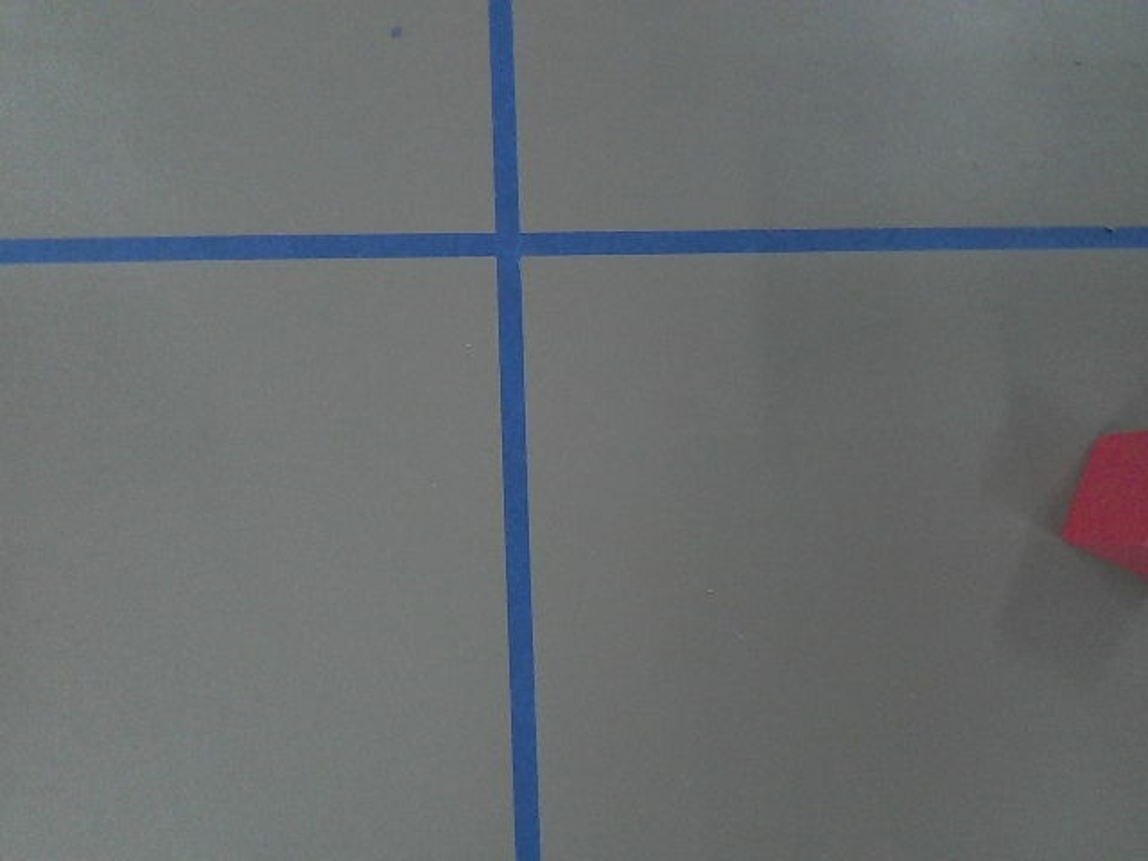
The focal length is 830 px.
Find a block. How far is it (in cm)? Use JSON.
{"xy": [1105, 524], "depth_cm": 34.2}
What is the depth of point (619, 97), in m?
0.360
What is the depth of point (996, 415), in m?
0.365
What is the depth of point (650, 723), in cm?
34.7
